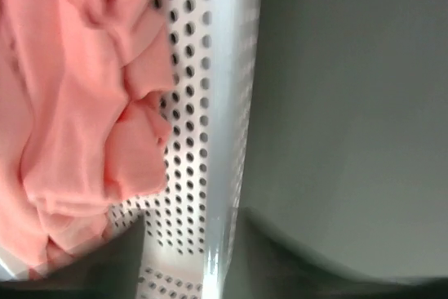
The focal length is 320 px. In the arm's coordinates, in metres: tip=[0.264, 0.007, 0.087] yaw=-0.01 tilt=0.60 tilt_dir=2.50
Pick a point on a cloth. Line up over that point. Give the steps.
Cloth: at (50, 72)
Going straight down, the gripper lands at: (250, 152)
Offset right in the image ~ -0.054 m
Offset up in the image ~ 0.064 m
Image right, in the arm's axes = (cos(yaw), sin(yaw)) = (cos(-0.01), sin(-0.01)) = (1.000, -0.010)
Image up, in the arm's axes = (-sin(yaw), cos(yaw)) = (0.010, 1.000)
Move = offset right * image right + offset up * image up = -0.054 * (1.000, -0.010) + 0.064 * (0.010, 1.000) = (-0.053, 0.065) m
New position = tip + move = (0.264, 0.007) + (-0.053, 0.065) = (0.211, 0.072) m
Length of the move = sqrt((-0.053)**2 + 0.065**2) = 0.084 m
Lined up already (within 0.02 m)? 0.084 >= 0.02, so no
